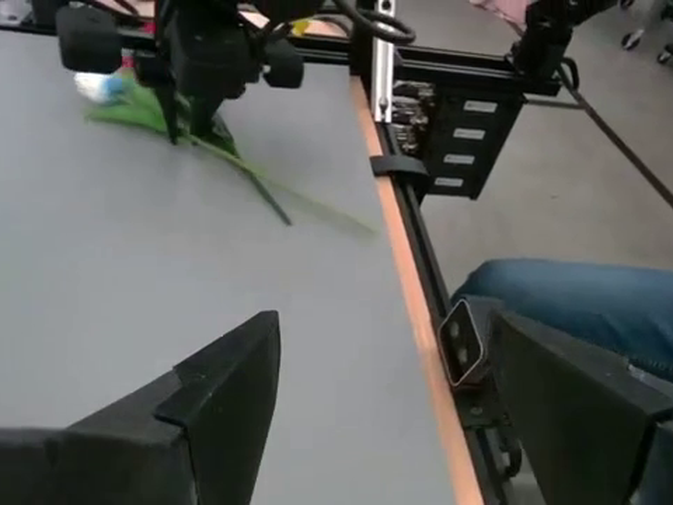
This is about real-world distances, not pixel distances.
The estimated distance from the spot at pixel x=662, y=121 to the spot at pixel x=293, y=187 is 3367 millimeters.
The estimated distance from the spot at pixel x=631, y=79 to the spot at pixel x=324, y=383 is 3977 millimeters.
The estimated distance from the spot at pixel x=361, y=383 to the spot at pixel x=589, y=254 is 1836 millimeters.
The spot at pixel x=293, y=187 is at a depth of 409 millimeters.
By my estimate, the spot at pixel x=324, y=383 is 283 millimeters from the camera.
